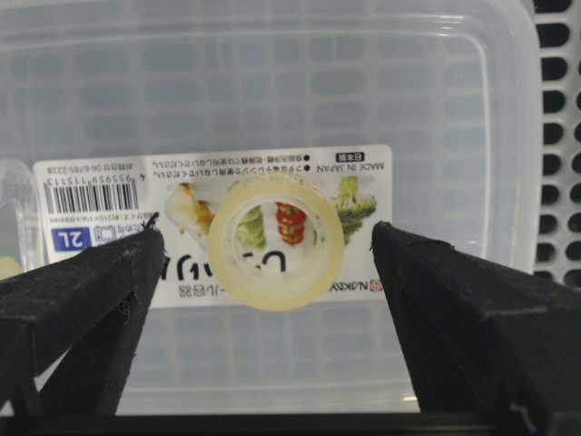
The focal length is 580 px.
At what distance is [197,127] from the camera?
0.589 feet

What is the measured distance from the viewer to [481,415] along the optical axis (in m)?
0.085

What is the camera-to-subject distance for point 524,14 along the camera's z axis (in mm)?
169

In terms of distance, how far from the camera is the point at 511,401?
0.085 meters

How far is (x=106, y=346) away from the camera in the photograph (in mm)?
136

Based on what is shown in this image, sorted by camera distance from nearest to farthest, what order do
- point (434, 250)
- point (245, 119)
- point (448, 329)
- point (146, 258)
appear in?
point (448, 329) → point (434, 250) → point (146, 258) → point (245, 119)

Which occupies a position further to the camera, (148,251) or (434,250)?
(148,251)

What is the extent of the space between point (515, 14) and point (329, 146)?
0.067 meters

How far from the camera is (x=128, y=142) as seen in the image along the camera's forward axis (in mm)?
181

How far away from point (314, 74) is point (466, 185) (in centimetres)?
6.0

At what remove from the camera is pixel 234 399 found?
207 mm

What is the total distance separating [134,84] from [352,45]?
0.067 meters

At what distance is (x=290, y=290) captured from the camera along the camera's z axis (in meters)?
0.187

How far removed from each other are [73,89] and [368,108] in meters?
0.090

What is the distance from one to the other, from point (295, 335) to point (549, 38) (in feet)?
0.551

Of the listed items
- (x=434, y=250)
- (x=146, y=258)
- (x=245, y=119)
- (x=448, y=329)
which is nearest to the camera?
(x=448, y=329)

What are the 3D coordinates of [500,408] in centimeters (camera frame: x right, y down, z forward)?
(3.3, 2.9, 8.5)

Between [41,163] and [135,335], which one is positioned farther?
[41,163]

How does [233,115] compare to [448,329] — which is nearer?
[448,329]

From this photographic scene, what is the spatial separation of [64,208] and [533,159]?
0.492 ft

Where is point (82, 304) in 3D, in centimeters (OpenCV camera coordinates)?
(-4.0, 1.8, 11.7)

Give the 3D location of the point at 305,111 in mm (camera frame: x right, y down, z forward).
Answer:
(8, -32, 178)

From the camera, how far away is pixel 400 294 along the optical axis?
14.0cm
